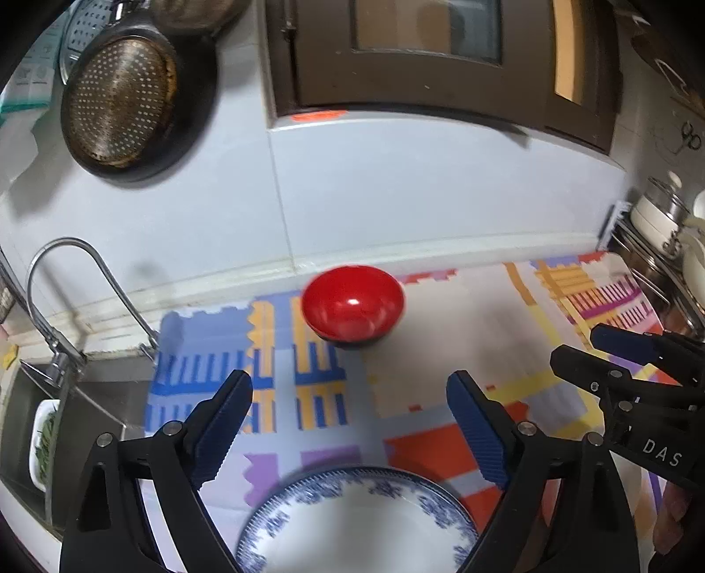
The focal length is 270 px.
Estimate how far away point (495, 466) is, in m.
0.062
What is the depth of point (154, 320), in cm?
36.9
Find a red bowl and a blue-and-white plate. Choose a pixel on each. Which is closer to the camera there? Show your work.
Red bowl: at (348, 305), depth ≈ 35.6 cm
Blue-and-white plate: at (348, 520), depth ≈ 18.4 cm
Depths: 18.4 < 35.6
Closer: blue-and-white plate
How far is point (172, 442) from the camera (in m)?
0.060
